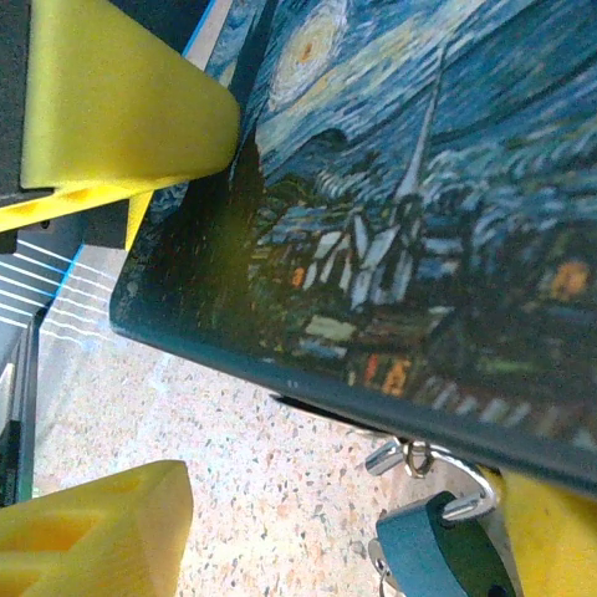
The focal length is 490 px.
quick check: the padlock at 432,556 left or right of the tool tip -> Right.
